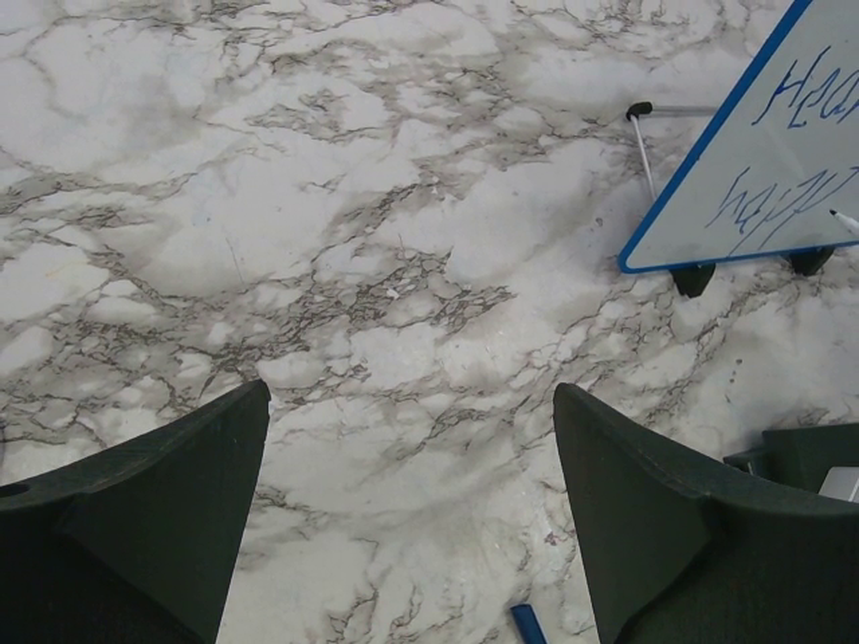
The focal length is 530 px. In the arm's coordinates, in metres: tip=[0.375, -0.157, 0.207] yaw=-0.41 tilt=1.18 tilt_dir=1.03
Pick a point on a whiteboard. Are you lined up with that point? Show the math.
Whiteboard: pixel (756, 188)
Going straight down, the gripper lands at: (330, 441)
Gap right in the image: about 0.266 m
Gap up in the image: about 0.167 m
Image right, in the arm's axes = (cos(yaw), sin(yaw)) = (cos(-0.41), sin(-0.41)) = (0.917, -0.399)
Image up, in the arm's axes = (-sin(yaw), cos(yaw)) = (0.399, 0.917)
Move = gap right * image right + gap up * image up = 0.266 * (0.917, -0.399) + 0.167 * (0.399, 0.917) = (0.311, 0.047) m
Goal = tip + move = (0.375, -0.157) + (0.311, 0.047) = (0.686, -0.110) m
Length of the move = sqrt(0.311^2 + 0.047^2) = 0.315 m
Lined up (within 0.02 m)? 0.315 >= 0.02, so no
